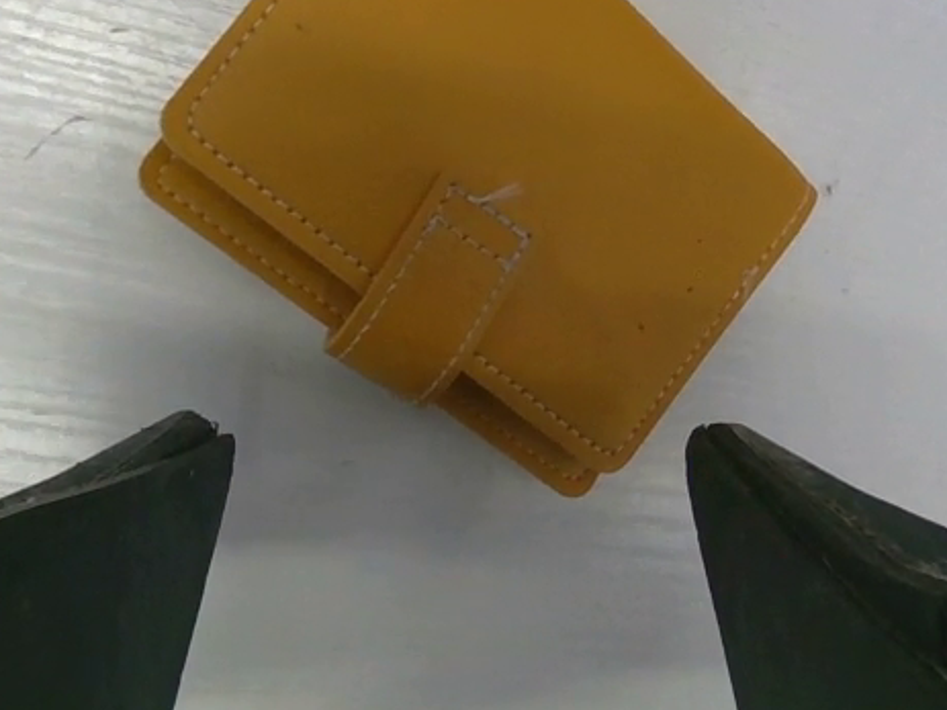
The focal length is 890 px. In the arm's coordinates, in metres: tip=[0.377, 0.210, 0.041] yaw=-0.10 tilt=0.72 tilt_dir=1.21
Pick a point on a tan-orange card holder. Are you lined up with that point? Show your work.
Tan-orange card holder: at (455, 154)
Spot straight below the gripper: (436, 407)
Offset right in the picture ~ 0.003 m
Offset up in the picture ~ 0.047 m
Picture right, in the arm's axes = (cos(yaw), sin(yaw)) = (cos(-0.10), sin(-0.10)) = (0.995, -0.100)
Picture up, in the arm's axes = (-sin(yaw), cos(yaw)) = (0.100, 0.995)
Move = offset right * picture right + offset up * picture up = 0.003 * (0.995, -0.100) + 0.047 * (0.100, 0.995) = (0.008, 0.046) m
New position = tip + move = (0.377, 0.210) + (0.008, 0.046) = (0.385, 0.256) m
Distance to move = sqrt(0.008**2 + 0.046**2) = 0.047 m
Lined up (within 0.02 m)? 0.047 >= 0.02, so no
